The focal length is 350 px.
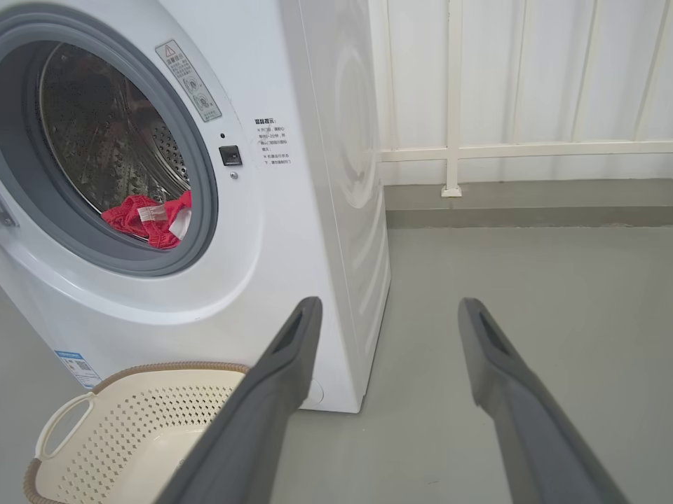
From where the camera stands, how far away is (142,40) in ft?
1.115

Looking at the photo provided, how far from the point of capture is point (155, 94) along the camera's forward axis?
0.361 metres

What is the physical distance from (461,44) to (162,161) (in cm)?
77.7

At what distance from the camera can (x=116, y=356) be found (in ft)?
2.016

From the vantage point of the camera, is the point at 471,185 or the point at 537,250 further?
the point at 471,185

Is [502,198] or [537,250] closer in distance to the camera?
[537,250]

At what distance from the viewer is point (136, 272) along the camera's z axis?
514 millimetres

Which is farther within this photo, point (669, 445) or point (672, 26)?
point (672, 26)

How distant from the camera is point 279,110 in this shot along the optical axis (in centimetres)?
32.2

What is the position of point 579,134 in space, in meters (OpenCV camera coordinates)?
(0.716, -0.349, 0.920)

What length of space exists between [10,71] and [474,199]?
1023 mm

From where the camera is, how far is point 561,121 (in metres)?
0.927

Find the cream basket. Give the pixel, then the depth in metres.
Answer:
[134,419], 0.588 metres

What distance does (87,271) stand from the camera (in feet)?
1.776

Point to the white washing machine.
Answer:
(296,231)

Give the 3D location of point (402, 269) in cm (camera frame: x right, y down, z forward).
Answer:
(17.3, 4.7, 88.8)

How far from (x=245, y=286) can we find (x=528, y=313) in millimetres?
576

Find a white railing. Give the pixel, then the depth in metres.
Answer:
(597,146), 0.909 metres

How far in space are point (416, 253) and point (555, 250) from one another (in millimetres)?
375

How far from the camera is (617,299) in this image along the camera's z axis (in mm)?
664
